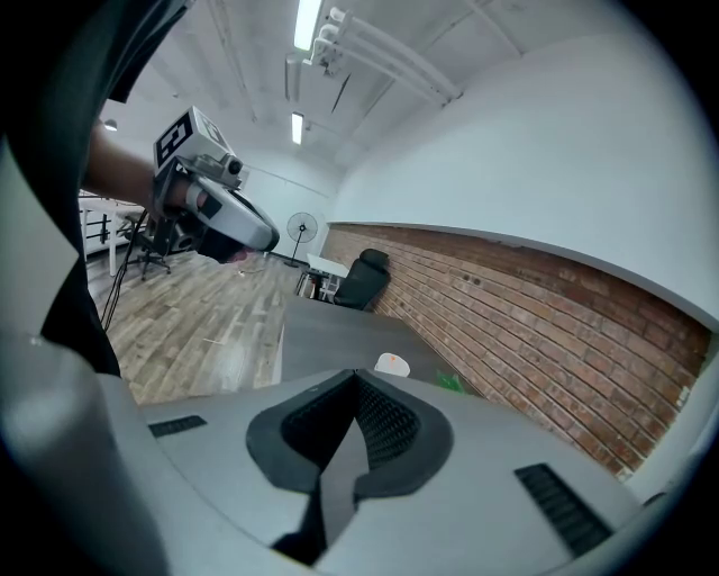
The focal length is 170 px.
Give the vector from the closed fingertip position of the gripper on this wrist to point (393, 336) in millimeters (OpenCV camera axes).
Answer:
(187, 210, 769)

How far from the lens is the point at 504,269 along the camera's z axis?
0.657m

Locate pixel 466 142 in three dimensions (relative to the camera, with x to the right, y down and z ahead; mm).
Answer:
(710, -964, 812)

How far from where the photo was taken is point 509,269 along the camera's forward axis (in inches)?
25.10

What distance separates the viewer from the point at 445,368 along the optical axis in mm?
731

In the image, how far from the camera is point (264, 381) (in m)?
1.050

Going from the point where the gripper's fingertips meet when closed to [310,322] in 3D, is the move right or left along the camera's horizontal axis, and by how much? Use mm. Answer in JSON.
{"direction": "left", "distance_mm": 203}

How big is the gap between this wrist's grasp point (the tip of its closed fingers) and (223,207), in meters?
0.167

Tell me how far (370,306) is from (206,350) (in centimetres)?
146.3

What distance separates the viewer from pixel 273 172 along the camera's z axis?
362.9 centimetres

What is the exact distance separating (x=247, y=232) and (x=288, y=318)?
1.898 feet

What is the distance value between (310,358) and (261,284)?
250.0cm

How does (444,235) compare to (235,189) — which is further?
(444,235)

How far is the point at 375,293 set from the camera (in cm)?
145.6

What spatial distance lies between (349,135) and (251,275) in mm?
3244

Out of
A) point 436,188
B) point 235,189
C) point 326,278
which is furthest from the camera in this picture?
point 326,278

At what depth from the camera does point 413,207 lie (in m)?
1.187

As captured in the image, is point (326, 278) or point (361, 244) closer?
point (326, 278)

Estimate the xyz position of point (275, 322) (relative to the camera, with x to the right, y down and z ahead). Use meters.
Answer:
(-0.948, 0.393, 1.787)

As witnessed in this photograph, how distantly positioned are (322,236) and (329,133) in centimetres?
245.2

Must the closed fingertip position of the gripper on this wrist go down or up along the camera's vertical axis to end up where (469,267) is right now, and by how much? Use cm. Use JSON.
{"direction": "up", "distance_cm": 16.4}

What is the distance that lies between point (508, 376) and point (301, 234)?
15.055 ft

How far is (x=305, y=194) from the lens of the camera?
398.6 centimetres

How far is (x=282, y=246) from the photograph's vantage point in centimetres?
419.6

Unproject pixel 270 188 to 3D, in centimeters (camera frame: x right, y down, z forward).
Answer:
(-231.3, -255.7, 373.4)

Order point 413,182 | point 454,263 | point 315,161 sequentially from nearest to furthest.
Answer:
point 454,263
point 413,182
point 315,161

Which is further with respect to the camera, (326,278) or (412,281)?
(326,278)
